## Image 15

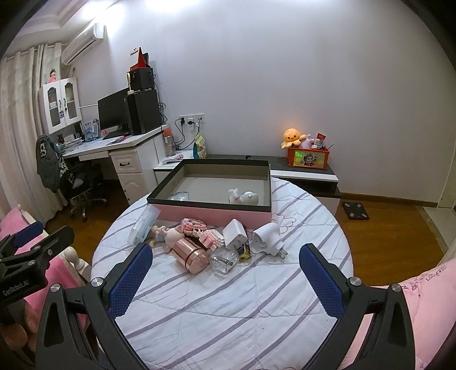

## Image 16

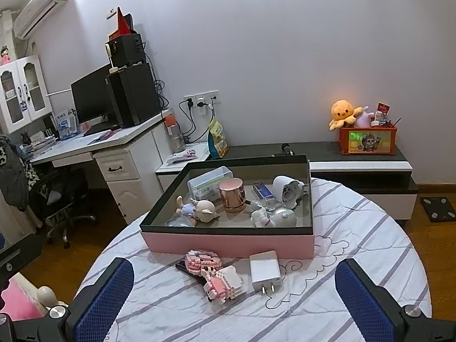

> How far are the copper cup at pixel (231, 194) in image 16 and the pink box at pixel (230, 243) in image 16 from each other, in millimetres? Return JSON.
{"result_mm": 113}
